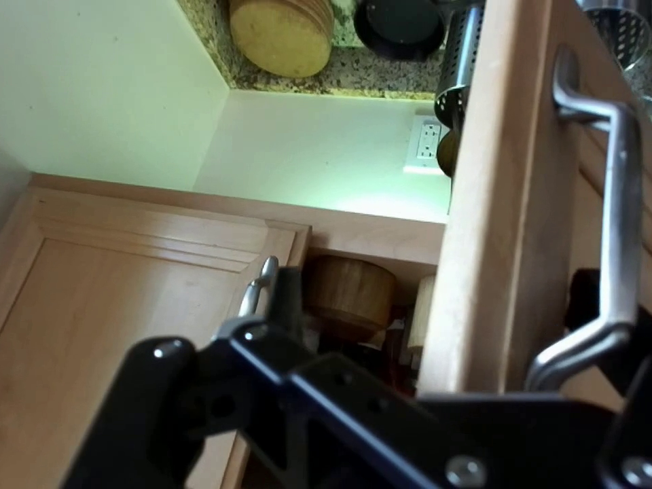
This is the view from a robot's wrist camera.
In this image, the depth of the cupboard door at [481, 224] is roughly 13.6 cm.
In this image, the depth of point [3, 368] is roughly 50.3 cm.
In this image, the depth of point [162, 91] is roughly 82.3 cm.
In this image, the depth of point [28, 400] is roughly 48.2 cm.
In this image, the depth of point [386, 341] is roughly 55.2 cm.
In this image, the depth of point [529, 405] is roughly 9.4 cm.
